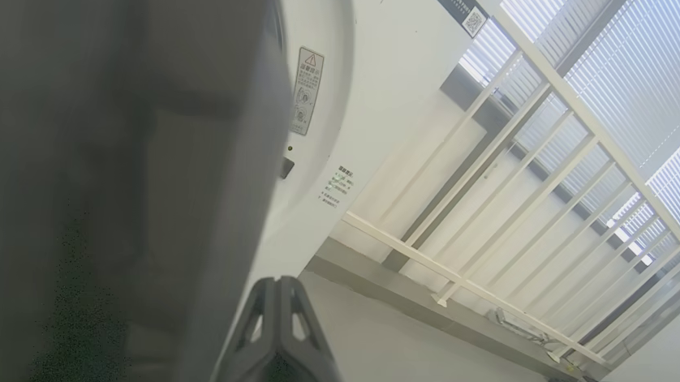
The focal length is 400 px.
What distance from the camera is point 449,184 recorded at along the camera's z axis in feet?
5.256

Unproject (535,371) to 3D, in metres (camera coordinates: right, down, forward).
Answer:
(0.931, 0.865, 1.995)

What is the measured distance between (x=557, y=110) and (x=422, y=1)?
4.398 ft

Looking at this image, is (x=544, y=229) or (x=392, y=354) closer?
(x=392, y=354)

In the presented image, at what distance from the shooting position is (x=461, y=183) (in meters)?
1.588

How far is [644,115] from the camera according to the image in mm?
1703

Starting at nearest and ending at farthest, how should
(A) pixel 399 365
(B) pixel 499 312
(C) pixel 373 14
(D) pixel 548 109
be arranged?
1. (C) pixel 373 14
2. (A) pixel 399 365
3. (D) pixel 548 109
4. (B) pixel 499 312

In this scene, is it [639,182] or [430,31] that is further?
[639,182]

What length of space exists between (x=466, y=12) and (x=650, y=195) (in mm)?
1725

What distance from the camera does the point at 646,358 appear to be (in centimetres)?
209.1

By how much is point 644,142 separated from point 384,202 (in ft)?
3.604

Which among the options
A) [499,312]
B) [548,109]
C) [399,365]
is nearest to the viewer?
[399,365]

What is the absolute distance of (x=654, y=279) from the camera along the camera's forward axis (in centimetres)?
208.0

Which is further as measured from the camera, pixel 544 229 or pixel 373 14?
pixel 544 229

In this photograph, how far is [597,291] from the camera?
6.638 ft

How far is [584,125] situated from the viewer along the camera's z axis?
1515 millimetres

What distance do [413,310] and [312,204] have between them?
131.3 cm

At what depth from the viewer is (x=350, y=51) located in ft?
1.310

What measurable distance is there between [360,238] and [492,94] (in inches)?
28.49

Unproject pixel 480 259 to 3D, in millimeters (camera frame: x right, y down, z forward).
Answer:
(584, 291, 1764)

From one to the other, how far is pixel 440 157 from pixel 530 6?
550 millimetres

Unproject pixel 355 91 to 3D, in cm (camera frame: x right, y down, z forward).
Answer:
(1.4, -10.0, 41.4)

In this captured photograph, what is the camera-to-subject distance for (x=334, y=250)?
62.07 inches
